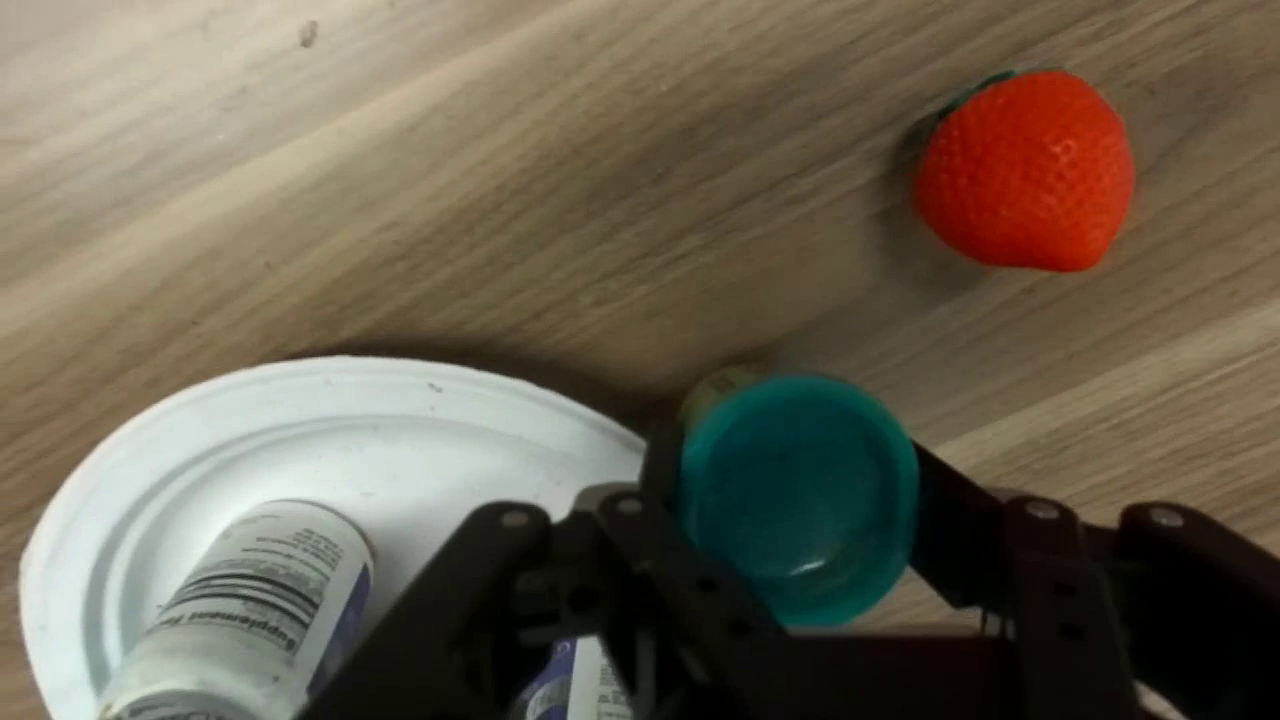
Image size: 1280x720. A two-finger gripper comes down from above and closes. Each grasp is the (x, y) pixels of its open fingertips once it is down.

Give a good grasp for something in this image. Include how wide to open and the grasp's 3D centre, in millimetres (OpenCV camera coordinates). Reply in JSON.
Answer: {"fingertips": [[945, 288], [1044, 24]], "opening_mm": 65, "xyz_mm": [86, -49, 181]}

